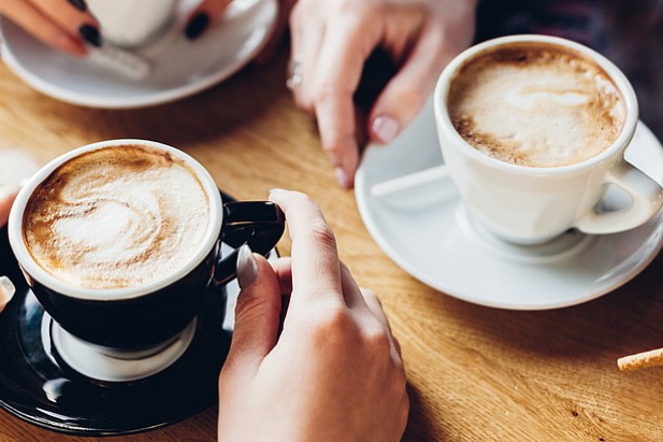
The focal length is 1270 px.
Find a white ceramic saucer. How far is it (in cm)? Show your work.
Pixel: (496, 261)
Edge pixels: (358, 207), (654, 255)
Apparent size = sqrt((654 - 358)**2 + (255 - 207)**2) = 300 px
Actual size ~ 15.1 cm
Distance = focal length * actual size / apparent size = 1270 * 15.1 / 300 = 63.9 cm
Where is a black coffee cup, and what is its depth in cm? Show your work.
Pixel: (159, 295)
Edge pixels: (37, 297), (284, 226)
Apparent size = sqrt((284 - 37)**2 + (297 - 226)**2) = 257 px
Actual size ~ 11.0 cm
Distance = focal length * actual size / apparent size = 1270 * 11.0 / 257 = 54.4 cm
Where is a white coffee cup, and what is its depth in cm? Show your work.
Pixel: (546, 187)
Edge pixels: (436, 127), (656, 211)
Apparent size = sqrt((656 - 436)**2 + (211 - 127)**2) = 235 px
Actual size ~ 11.2 cm
Distance = focal length * actual size / apparent size = 1270 * 11.2 / 235 = 60.5 cm
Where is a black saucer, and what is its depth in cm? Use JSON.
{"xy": [73, 391], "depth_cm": 57.0}
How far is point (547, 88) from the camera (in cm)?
63.6
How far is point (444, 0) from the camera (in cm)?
73.5
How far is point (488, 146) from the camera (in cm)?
61.1
